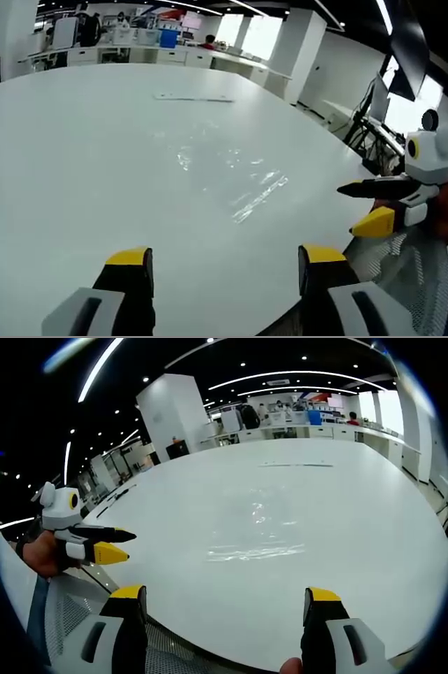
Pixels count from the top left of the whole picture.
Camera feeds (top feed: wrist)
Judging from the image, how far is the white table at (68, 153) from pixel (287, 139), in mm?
About 546 millimeters

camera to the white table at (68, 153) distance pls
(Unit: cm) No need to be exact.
About 25 centimeters

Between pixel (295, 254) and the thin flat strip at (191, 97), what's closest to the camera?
Pixel (295, 254)

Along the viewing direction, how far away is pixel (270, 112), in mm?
About 695 millimeters

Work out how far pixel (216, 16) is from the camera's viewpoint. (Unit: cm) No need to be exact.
About 546 centimeters

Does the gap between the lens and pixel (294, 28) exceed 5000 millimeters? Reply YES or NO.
NO

